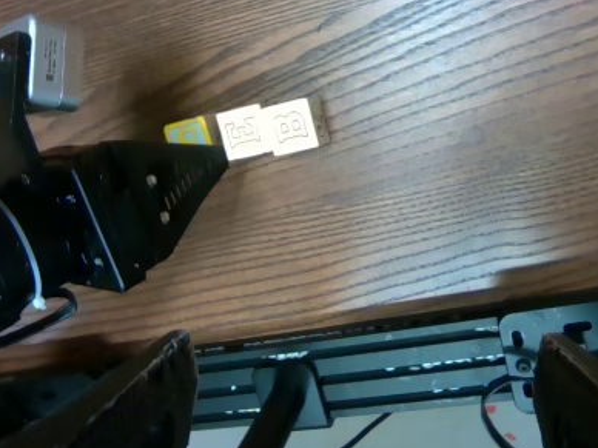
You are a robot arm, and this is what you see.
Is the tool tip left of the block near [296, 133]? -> no
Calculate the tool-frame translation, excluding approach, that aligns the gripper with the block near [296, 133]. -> left by 1.6 inches / down by 1.2 inches
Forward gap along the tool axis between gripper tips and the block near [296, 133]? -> approx. 8.4 inches
